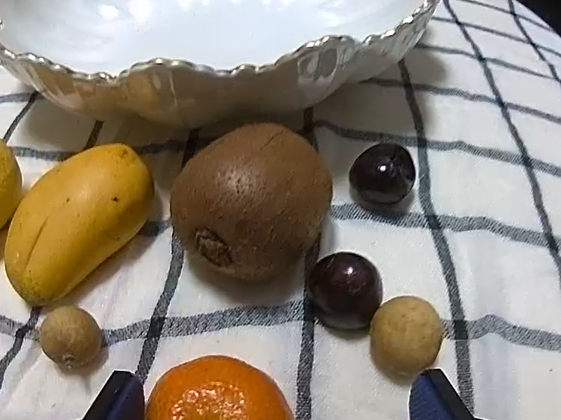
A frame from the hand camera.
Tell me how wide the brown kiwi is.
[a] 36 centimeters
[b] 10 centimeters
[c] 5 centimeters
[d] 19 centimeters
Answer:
c
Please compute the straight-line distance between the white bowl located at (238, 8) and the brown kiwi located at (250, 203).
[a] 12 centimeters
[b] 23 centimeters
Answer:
b
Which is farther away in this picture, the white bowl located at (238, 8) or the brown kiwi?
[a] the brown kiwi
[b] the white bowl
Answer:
b
